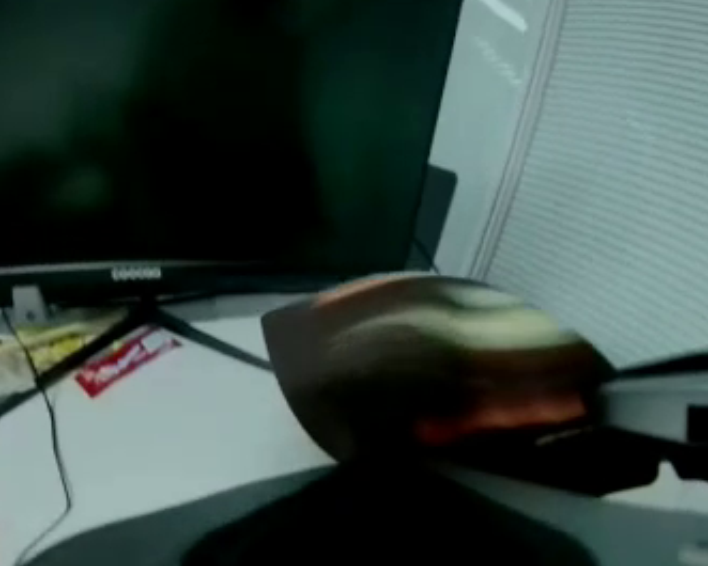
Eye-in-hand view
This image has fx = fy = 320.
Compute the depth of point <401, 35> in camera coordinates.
29.0 centimeters.
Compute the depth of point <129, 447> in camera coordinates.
21.7 centimeters.
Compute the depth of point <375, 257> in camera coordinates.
40.1 centimeters.
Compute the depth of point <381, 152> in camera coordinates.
34.2 centimeters.
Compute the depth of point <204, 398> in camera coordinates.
28.8 centimeters.
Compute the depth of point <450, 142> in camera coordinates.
61.1 centimeters.
